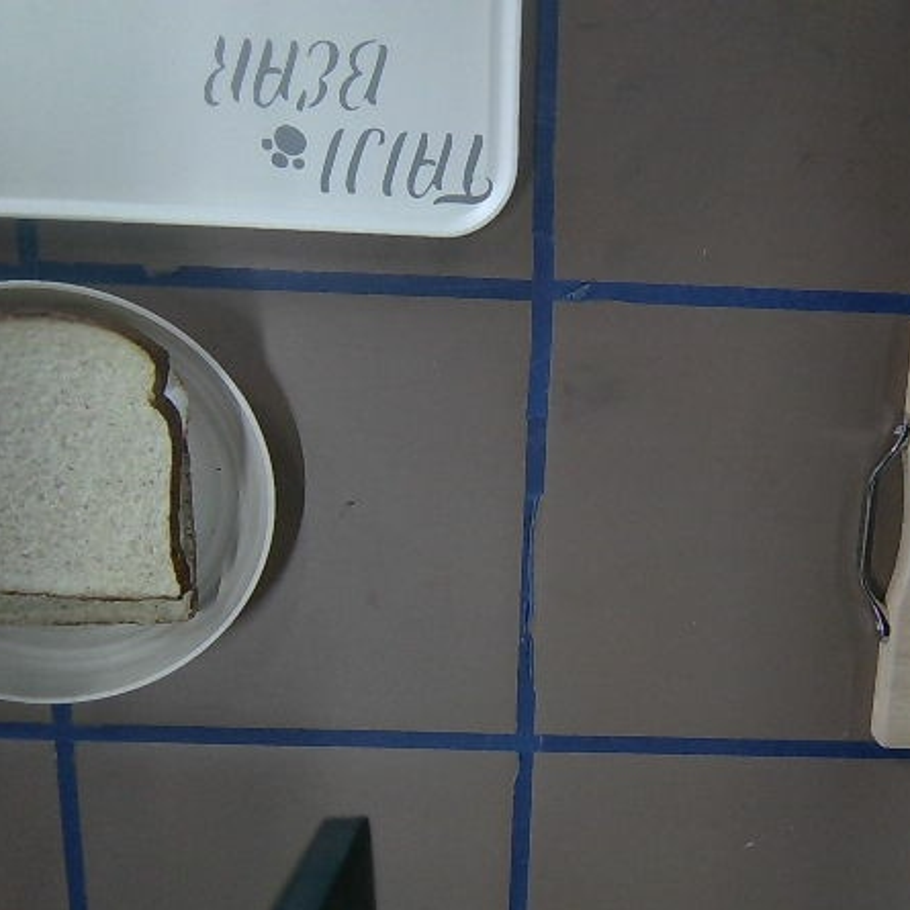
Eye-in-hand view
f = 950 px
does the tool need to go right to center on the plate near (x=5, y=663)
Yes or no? no
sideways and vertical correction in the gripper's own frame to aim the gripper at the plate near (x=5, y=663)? 31.0 cm to the left, then 6.0 cm down
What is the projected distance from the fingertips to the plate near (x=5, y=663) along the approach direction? 32.0 cm
